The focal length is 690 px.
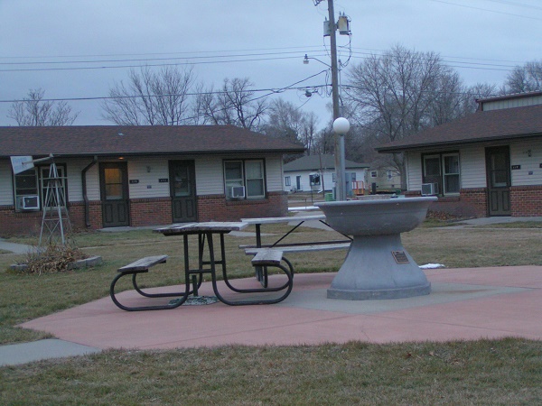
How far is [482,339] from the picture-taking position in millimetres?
5738

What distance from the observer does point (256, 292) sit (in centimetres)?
952

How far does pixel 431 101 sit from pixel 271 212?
29.7 m

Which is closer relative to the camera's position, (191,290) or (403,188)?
(191,290)

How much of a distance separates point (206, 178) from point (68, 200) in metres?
5.51

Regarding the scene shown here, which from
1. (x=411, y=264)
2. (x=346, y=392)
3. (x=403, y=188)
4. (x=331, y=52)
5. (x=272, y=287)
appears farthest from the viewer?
(x=403, y=188)

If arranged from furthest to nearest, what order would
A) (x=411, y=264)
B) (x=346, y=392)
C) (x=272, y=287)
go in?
(x=272, y=287), (x=411, y=264), (x=346, y=392)

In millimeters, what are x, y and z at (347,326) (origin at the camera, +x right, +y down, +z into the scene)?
(747, 1206, 6781)

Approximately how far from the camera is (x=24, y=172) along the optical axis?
25812 mm

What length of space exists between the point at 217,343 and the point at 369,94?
50136 millimetres

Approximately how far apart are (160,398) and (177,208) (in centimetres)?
2352

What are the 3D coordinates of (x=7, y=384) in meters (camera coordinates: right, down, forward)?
(-1.92, 1.33, 5.06)

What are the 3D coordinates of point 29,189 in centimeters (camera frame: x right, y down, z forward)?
(-908, -49, 2605)

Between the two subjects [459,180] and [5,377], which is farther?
[459,180]

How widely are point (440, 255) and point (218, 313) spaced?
21.1 feet

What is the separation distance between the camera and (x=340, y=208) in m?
8.05

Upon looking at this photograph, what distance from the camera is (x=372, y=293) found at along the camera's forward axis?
823 centimetres

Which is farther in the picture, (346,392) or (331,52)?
(331,52)

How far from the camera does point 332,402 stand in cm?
440

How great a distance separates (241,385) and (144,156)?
22.8 metres

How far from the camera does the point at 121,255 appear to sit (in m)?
15.6

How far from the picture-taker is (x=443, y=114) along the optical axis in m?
55.7

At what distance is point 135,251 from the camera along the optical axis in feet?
55.1
